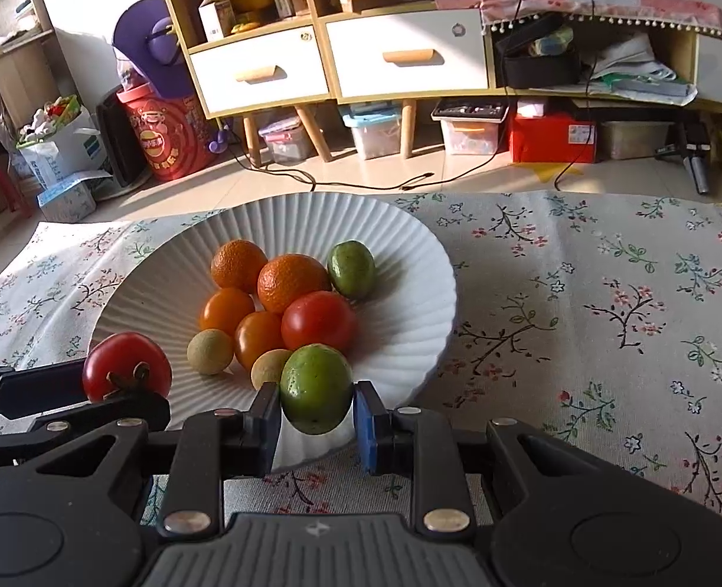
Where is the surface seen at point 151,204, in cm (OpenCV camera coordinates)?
(-61.3, -26.6, 117.3)

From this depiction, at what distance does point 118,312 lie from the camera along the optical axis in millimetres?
236

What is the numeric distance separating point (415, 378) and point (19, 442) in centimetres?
14.2

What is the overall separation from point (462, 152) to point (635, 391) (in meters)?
0.962

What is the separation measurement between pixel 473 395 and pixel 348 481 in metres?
0.070

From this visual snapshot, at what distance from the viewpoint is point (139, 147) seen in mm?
1244

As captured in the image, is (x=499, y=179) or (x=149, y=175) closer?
(x=499, y=179)

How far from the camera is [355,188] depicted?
3.357ft

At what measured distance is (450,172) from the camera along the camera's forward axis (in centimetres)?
100.4

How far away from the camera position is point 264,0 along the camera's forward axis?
3.123 ft

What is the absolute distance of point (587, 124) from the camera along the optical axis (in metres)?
0.878

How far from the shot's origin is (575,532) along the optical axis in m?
0.051

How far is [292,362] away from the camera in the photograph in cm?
13.5

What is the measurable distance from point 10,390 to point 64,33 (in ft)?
5.808

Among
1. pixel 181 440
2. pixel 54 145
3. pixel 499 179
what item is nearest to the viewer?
pixel 181 440

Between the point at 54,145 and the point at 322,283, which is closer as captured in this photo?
the point at 322,283

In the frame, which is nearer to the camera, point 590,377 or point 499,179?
point 590,377

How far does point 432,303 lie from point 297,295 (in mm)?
69

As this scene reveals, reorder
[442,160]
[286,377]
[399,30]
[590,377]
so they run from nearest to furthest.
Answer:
[286,377] → [590,377] → [399,30] → [442,160]

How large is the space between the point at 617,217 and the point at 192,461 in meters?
0.307

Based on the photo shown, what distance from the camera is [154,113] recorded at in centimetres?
112.0

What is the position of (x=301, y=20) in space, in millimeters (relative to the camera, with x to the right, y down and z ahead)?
(-120, -623, 860)

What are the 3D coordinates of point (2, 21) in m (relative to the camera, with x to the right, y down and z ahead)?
(-1.538, -1.220, 1.152)
